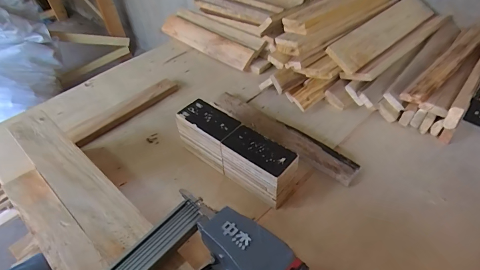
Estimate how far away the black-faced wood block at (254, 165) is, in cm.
53.1
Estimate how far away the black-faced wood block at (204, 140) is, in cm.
58.4
